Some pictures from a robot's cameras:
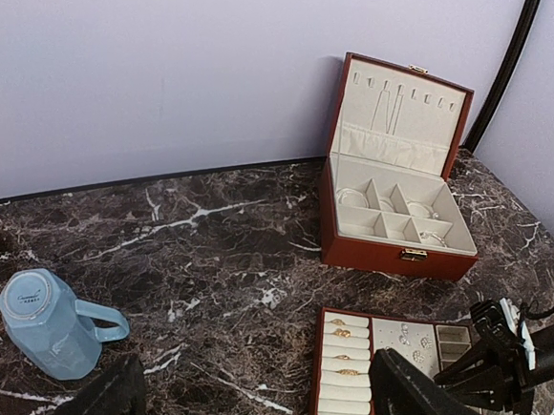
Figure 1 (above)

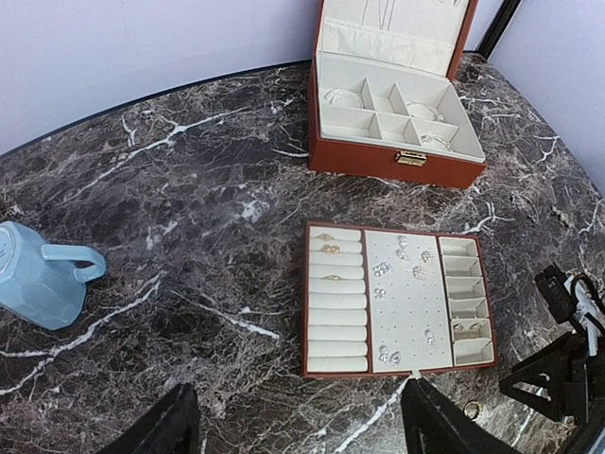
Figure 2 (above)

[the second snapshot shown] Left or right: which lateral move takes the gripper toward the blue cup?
left

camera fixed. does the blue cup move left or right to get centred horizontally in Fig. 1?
right

